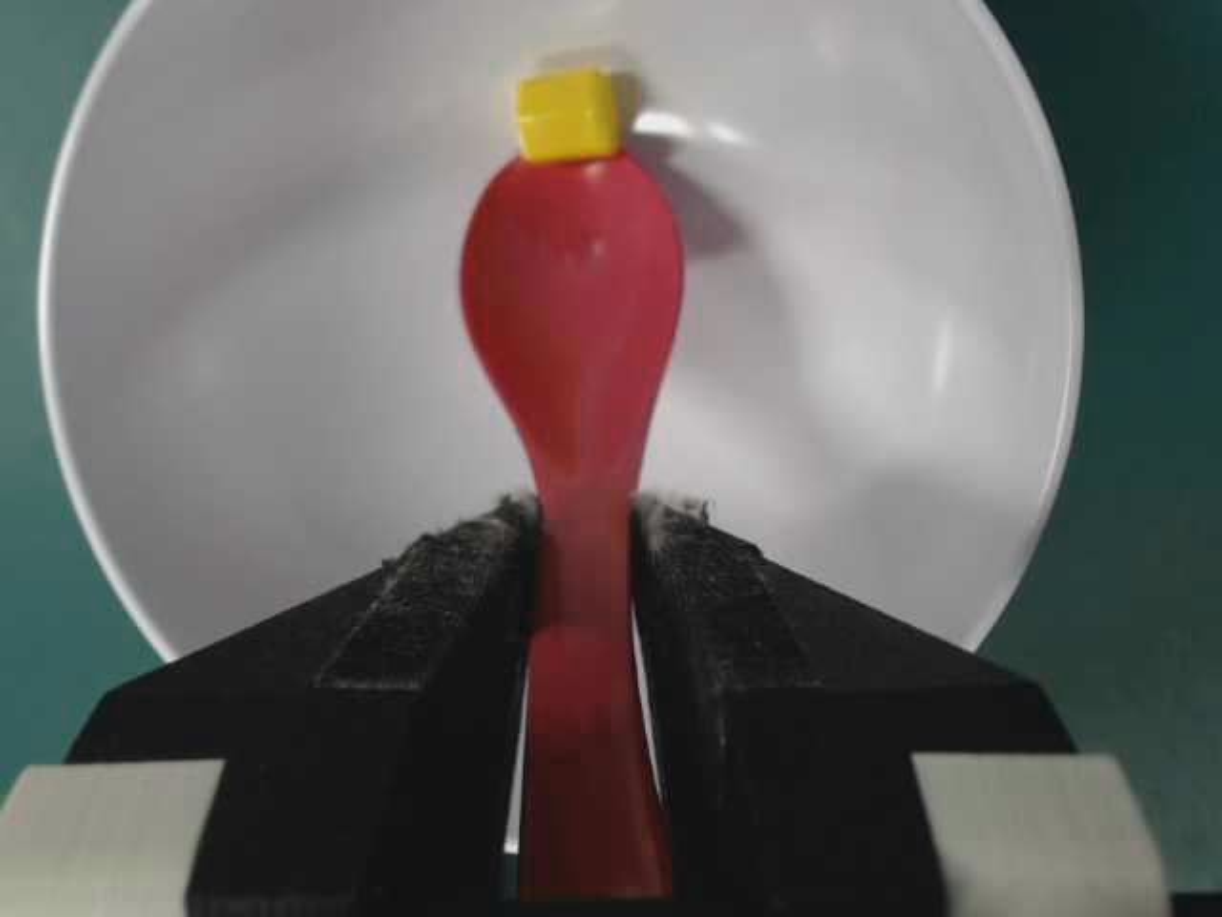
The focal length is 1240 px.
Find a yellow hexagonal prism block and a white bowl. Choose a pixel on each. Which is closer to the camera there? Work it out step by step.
Yellow hexagonal prism block: at (568, 115), depth ~ 18.9 cm
White bowl: at (251, 383), depth ~ 21.1 cm
Depths: 18.9 < 21.1
Closer to the camera: yellow hexagonal prism block
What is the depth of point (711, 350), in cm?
22.1
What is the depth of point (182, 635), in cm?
19.5
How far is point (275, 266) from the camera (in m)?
0.211
